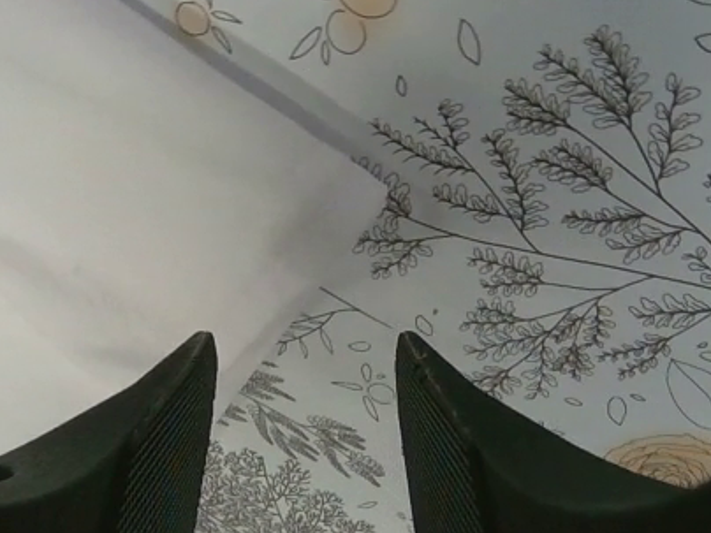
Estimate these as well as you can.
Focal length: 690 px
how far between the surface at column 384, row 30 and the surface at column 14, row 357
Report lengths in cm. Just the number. 18
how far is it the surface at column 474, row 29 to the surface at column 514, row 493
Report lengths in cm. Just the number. 11
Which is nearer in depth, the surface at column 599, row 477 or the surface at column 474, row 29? surface at column 599, row 477
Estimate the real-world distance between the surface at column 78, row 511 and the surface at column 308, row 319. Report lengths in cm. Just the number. 14
